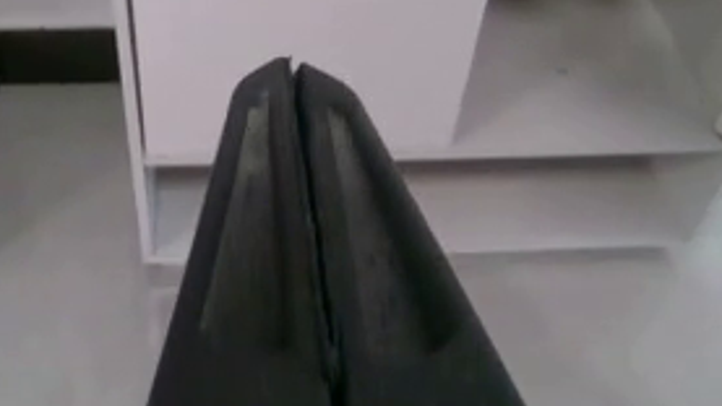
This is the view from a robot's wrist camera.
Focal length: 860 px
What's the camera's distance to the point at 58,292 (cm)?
about 72.3 cm
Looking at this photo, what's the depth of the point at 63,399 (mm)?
about 660 mm
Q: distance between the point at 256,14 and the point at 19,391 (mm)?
about 357 mm
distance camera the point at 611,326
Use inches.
about 30.3 in
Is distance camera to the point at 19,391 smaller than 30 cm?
no
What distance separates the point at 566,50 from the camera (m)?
about 0.777 m
